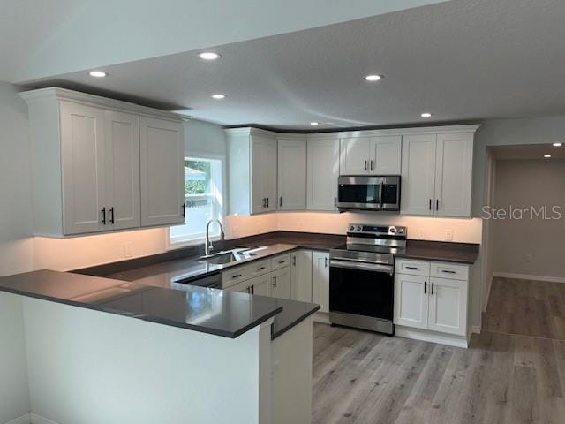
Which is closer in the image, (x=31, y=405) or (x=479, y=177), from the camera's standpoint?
(x=31, y=405)

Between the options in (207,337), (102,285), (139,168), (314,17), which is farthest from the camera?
(139,168)

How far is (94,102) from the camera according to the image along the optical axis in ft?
9.45

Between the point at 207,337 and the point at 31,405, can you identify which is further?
the point at 31,405

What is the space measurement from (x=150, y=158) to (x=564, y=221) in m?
7.27

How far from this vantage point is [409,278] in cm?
440

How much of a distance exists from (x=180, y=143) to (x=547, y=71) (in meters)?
2.77

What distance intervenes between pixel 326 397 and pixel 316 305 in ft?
3.87

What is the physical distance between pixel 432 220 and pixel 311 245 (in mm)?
1474

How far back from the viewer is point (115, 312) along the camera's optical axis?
2.11 m

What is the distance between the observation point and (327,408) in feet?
10.1

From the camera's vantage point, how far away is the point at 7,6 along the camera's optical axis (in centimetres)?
218

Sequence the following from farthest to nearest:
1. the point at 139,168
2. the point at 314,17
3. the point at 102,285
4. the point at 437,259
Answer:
1. the point at 437,259
2. the point at 139,168
3. the point at 102,285
4. the point at 314,17

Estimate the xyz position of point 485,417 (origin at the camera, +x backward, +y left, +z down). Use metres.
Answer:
(-2.98, -1.48, 1.49)

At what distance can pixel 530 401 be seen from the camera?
10.5 feet

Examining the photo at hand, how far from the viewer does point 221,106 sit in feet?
11.7

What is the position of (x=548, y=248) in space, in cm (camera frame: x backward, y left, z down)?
(-739, -479, 66)

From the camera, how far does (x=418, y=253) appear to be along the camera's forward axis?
452 cm

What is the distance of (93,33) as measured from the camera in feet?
7.80

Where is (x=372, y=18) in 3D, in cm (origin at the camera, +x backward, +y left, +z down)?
(-169, -37, -79)

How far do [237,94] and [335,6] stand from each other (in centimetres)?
145

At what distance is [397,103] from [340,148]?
1.68 m

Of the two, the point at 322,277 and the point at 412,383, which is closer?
the point at 412,383
